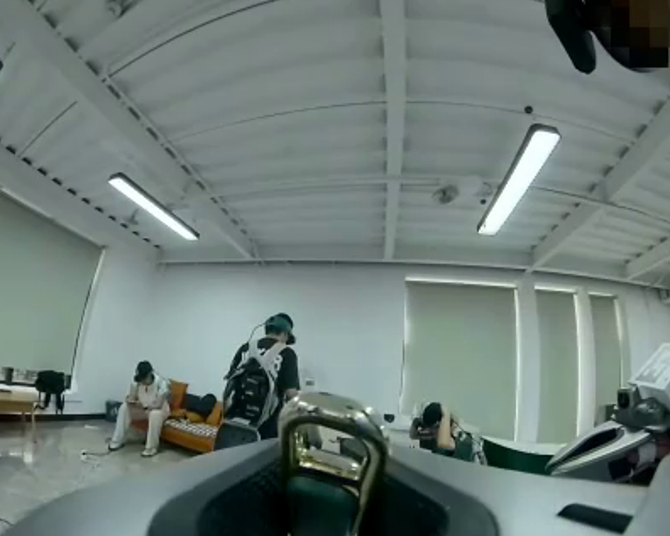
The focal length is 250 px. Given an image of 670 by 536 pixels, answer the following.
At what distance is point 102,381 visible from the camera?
276.7 centimetres

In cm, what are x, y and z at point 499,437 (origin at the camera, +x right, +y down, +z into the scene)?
(215.4, 206.2, 249.4)

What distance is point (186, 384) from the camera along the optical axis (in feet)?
10.584

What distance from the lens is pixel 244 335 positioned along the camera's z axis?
11.242ft

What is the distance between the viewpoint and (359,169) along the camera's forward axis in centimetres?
224.6

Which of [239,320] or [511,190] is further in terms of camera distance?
[239,320]

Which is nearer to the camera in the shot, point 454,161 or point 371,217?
point 454,161

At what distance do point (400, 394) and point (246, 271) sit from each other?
285.9cm

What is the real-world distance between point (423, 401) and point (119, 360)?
462.7 cm

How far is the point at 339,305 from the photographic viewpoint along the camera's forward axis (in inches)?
135.48

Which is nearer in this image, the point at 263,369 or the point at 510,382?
the point at 263,369

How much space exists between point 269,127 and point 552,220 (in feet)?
9.798

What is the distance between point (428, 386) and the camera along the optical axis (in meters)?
2.907

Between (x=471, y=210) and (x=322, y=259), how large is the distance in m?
1.937

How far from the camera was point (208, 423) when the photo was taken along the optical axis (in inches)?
104.93

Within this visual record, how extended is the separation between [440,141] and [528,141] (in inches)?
26.09

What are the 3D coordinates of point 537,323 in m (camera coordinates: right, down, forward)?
(2.758, 0.658, 2.922)

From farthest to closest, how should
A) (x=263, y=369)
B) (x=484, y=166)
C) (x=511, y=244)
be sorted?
(x=511, y=244) > (x=484, y=166) > (x=263, y=369)

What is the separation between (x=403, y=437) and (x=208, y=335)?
9.931 feet

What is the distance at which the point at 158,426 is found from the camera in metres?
2.225

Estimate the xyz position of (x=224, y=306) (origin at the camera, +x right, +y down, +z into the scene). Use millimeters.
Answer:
(-1694, 564, 3667)

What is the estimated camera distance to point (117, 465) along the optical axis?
5.084ft

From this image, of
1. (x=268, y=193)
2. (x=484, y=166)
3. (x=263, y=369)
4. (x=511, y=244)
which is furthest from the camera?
(x=511, y=244)
